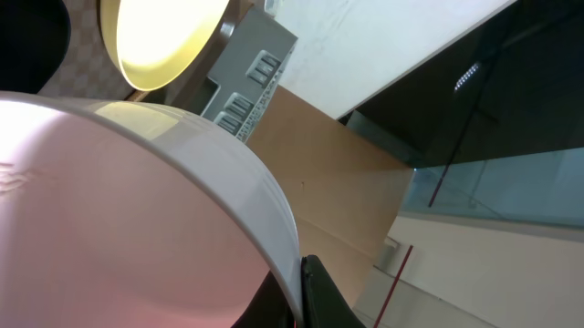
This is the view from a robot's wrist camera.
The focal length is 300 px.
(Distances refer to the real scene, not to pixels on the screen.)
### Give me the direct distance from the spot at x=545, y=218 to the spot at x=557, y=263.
0.9 ft

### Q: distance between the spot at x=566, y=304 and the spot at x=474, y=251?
1.8 ft

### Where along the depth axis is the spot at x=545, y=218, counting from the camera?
5.7 ft

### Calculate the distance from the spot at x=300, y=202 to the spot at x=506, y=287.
5.0 ft

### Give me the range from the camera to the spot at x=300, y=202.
3.7 ft

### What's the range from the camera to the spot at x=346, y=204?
3.9 ft

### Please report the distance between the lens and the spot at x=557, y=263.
5.3 ft

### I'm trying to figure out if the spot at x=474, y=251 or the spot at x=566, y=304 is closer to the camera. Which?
The spot at x=566, y=304

